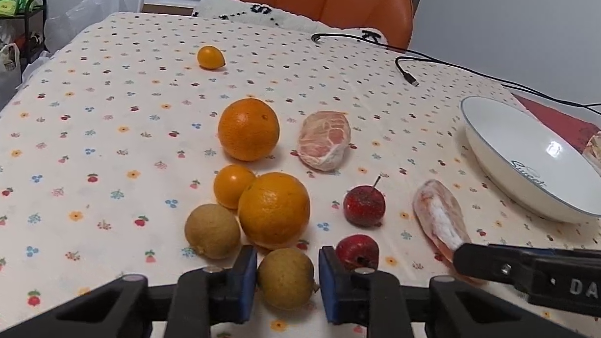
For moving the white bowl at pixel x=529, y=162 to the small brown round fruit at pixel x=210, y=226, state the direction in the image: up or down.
down
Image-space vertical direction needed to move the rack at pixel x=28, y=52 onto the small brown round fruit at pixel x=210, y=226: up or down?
down
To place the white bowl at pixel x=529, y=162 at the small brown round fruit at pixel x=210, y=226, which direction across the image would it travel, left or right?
left
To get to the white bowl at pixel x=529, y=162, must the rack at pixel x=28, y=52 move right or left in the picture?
right
